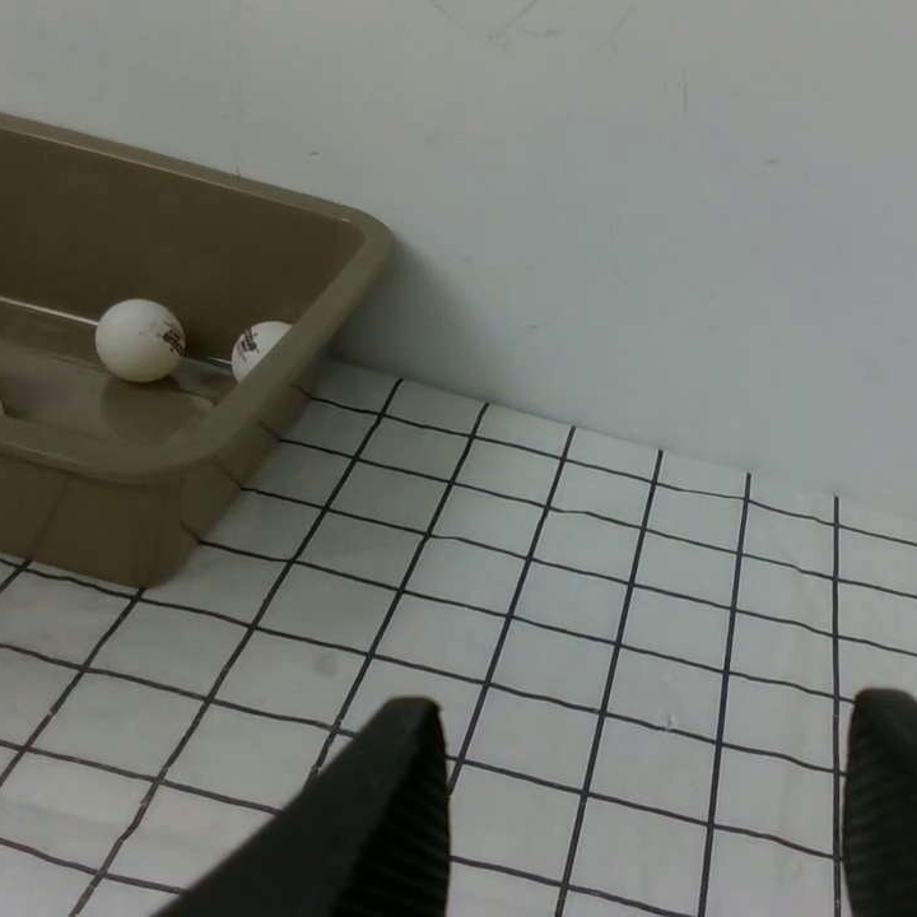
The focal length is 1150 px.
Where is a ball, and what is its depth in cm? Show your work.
Position in the image: (136, 333)
Edges: (140, 299), (140, 381)
Apparent size = 381 - 299 = 82 px
Real size ~ 3.8 cm
Distance = focal length * real size / apparent size = 1150 * 3.8 / 82 = 53.3 cm
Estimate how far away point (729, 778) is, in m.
0.445
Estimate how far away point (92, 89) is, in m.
0.552
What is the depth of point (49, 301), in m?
0.592
